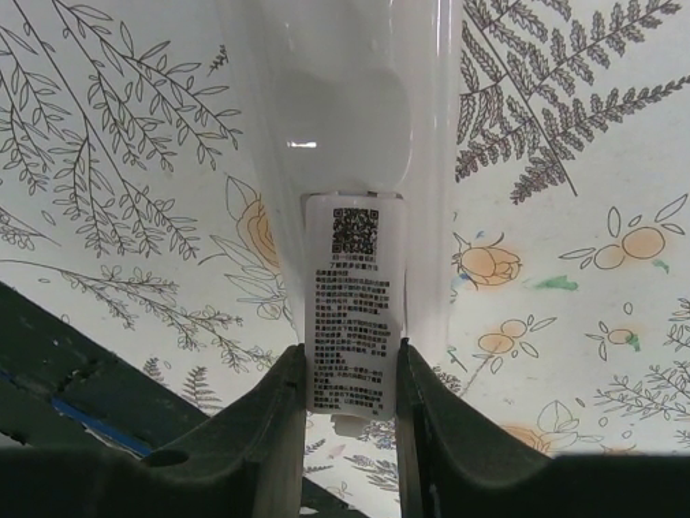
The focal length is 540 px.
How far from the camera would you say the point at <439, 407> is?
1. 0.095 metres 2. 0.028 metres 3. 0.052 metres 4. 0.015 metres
1.
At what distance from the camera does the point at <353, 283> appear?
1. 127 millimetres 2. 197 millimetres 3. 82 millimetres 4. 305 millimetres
1.
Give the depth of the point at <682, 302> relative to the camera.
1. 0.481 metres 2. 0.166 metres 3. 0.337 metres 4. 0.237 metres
2.
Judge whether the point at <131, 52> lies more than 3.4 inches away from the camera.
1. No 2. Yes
2.
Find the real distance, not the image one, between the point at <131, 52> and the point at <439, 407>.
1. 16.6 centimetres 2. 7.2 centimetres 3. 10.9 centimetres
3.
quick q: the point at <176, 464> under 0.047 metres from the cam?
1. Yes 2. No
2.
